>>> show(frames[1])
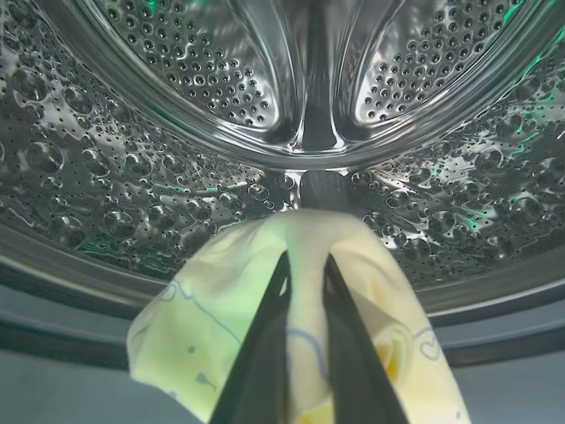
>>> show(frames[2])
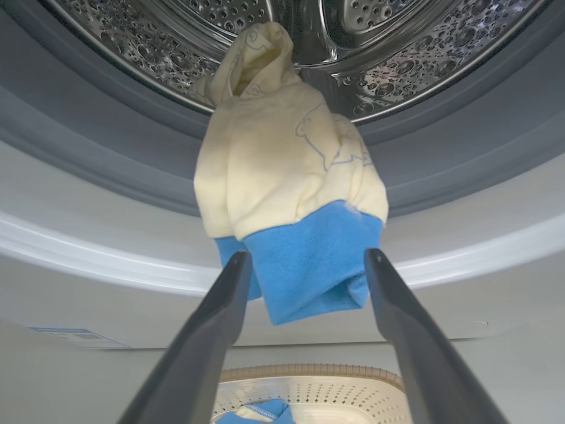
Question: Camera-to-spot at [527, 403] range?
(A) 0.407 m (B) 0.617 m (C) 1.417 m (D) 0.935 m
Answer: A

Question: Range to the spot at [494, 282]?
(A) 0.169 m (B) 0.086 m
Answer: A

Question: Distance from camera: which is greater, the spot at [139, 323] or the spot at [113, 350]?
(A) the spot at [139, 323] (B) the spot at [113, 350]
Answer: B

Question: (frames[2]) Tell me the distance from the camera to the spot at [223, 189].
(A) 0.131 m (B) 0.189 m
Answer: A

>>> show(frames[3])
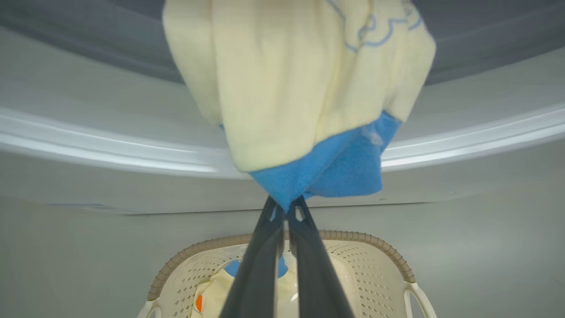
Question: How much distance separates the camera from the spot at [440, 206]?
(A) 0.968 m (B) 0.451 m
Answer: B

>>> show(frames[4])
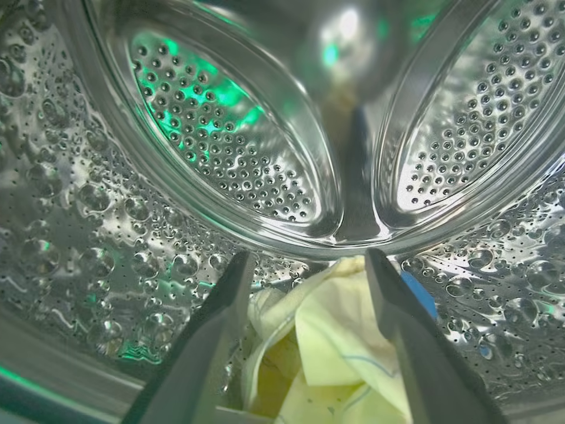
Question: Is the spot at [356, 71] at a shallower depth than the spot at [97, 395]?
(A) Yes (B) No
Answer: B

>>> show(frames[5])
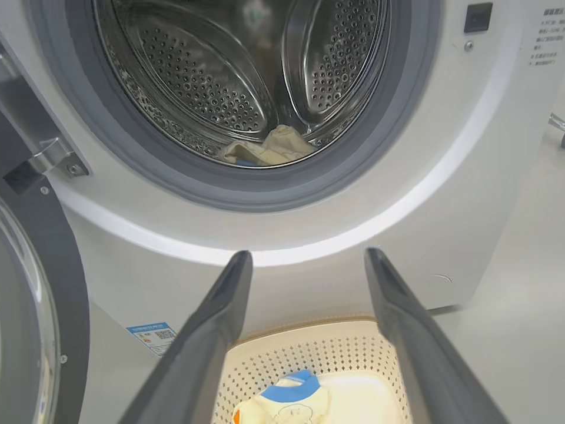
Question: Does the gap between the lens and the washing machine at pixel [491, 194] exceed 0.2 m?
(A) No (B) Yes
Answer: B

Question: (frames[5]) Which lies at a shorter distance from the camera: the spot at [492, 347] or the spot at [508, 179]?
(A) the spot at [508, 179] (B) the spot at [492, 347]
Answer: A

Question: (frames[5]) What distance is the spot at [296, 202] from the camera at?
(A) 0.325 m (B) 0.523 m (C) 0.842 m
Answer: A

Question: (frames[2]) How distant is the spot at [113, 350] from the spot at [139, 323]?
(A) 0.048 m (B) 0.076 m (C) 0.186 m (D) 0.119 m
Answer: C

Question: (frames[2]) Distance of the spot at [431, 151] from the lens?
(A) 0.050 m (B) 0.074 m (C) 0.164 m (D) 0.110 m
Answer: C

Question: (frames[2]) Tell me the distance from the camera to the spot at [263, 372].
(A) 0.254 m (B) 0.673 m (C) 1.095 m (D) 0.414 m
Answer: A

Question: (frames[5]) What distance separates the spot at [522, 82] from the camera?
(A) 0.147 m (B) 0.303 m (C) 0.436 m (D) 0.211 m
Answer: D

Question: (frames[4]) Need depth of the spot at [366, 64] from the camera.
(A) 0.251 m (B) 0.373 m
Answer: A

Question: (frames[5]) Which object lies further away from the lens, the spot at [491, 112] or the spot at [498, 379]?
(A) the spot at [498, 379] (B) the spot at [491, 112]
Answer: A

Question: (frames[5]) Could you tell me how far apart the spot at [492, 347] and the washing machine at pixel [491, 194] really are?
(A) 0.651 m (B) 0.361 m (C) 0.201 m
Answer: B

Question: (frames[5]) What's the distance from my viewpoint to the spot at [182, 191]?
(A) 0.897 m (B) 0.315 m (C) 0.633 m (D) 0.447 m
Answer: B

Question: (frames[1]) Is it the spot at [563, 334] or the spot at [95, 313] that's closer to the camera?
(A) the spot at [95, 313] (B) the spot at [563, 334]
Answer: B

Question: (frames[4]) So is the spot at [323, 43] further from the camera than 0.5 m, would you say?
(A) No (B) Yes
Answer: A

